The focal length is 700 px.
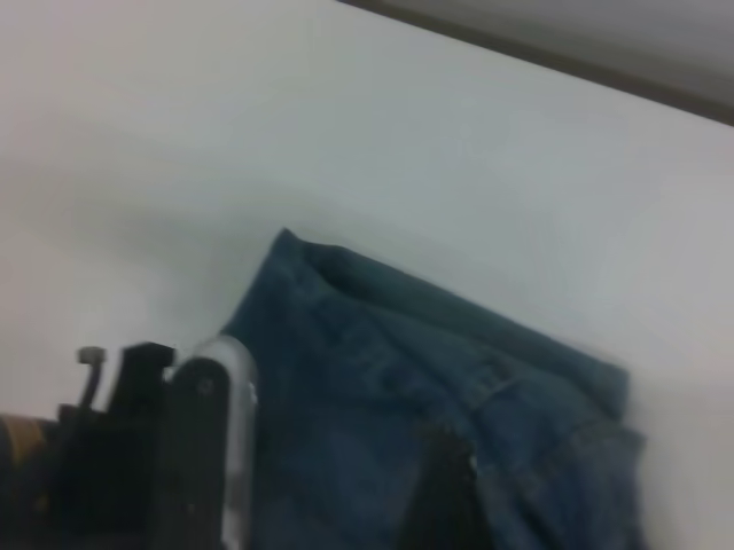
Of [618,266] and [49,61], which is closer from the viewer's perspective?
[618,266]

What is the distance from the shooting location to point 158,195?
47.7cm

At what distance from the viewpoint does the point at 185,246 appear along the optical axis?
0.463 metres

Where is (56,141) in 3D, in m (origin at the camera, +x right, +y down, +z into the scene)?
(-0.217, -0.100, 0.502)

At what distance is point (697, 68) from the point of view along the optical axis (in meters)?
0.453

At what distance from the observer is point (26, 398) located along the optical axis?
457 millimetres

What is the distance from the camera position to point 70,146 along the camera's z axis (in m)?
0.499

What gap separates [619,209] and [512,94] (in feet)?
0.330

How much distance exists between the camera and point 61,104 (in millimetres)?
510

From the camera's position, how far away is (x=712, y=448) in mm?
372

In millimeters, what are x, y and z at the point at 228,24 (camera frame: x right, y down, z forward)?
(-94, -184, 502)

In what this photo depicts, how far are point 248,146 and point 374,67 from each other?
3.95 inches

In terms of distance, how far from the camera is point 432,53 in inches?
18.36

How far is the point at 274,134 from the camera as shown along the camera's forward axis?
0.471m

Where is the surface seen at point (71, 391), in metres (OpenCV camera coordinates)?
(-0.186, 0.071, 0.452)

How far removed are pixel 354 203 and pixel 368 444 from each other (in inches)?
6.00

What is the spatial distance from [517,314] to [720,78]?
0.210 m

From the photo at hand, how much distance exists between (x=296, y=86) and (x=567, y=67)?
189 mm

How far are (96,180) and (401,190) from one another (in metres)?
0.215

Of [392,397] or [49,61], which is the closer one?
[392,397]
